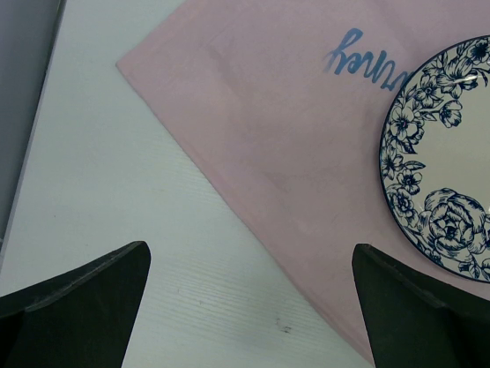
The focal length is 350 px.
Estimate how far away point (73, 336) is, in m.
0.091
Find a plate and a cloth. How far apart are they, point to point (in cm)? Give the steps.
Plate: pixel (464, 152), depth ≈ 31.1 cm
Cloth: pixel (244, 76), depth ≈ 32.3 cm
Difference in the image plane ≈ 21.3 cm
Depth difference = 32.3 − 31.1 = 1.2 cm
Total distance = √(difference in the image plane² + depth difference²) = √(21.3² + 1.2²) = 21.3 cm
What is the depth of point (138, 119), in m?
0.330
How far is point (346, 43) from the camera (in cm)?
31.8
